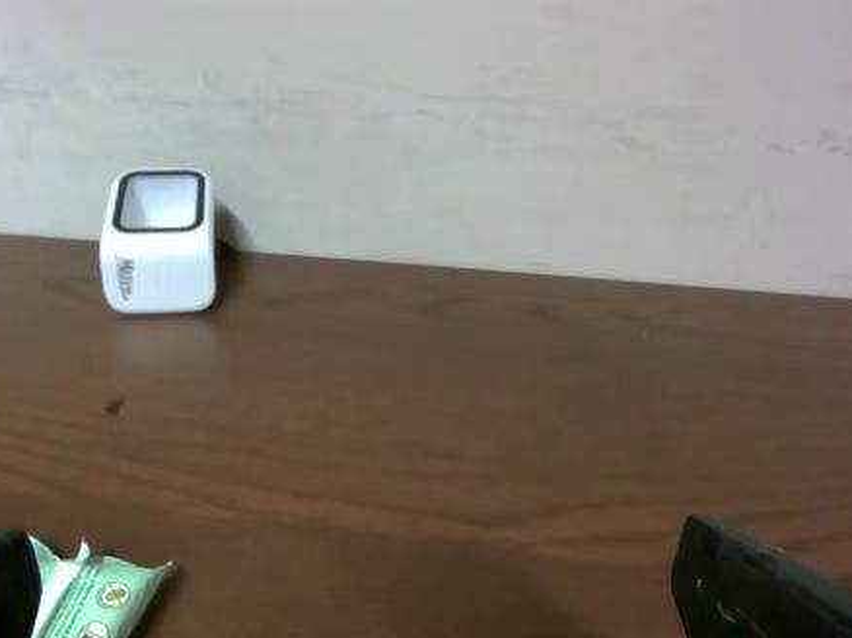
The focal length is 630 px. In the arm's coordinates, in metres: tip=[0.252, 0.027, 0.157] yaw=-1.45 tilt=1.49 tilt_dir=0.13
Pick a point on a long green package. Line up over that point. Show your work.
Long green package: at (98, 590)
Spot straight below the gripper: below the picture
Gap right in the picture ≈ -0.099 m
Gap up in the picture ≈ 0.105 m
Picture right, in the arm's axes = (cos(yaw), sin(yaw)) = (cos(-1.45), sin(-1.45)) = (0.121, -0.993)
Picture up, in the arm's axes = (-sin(yaw), cos(yaw)) = (0.993, 0.121)
Move = gap right × picture right + gap up × picture up = -0.099 × (0.121, -0.993) + 0.105 × (0.993, 0.121) = (0.092, 0.111) m
Target = tip + move = (0.252, 0.027) + (0.092, 0.111) = (0.344, 0.138) m
Length of the move = √(0.092² + 0.111²) = 0.144 m
Lined up already (within 0.02 m)? 0.144 ≥ 0.02, so no
